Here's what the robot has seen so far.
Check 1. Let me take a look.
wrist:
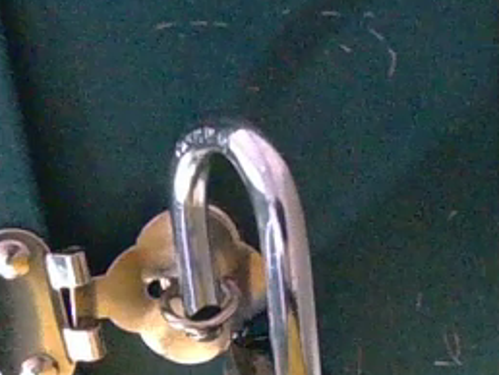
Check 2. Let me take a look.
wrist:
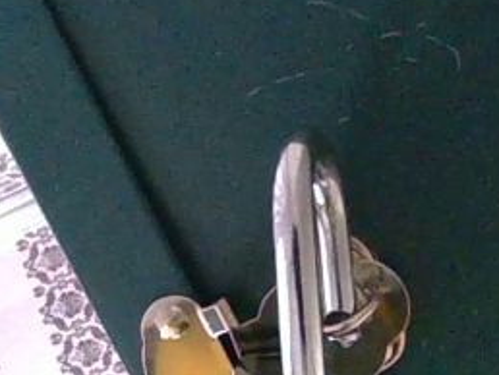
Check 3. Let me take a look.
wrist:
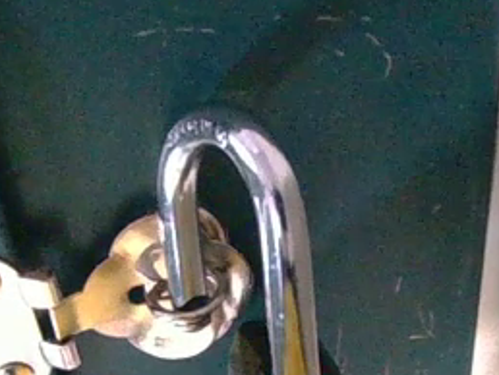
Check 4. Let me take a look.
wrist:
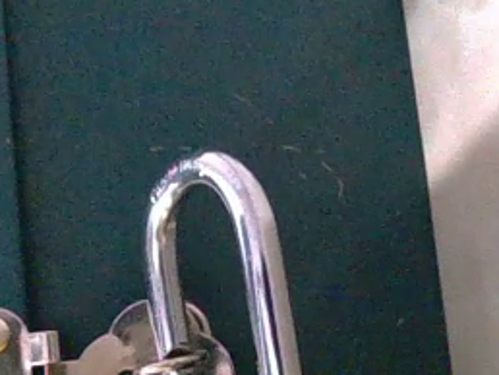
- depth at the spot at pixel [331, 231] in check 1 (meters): 0.111
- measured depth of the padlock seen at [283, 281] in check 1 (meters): 0.085
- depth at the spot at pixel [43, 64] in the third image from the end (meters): 0.116
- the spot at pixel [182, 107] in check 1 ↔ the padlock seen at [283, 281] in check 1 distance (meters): 0.030
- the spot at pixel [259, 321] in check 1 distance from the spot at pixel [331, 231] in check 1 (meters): 0.018
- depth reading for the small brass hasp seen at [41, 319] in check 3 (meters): 0.098
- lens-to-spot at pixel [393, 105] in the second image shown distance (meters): 0.116
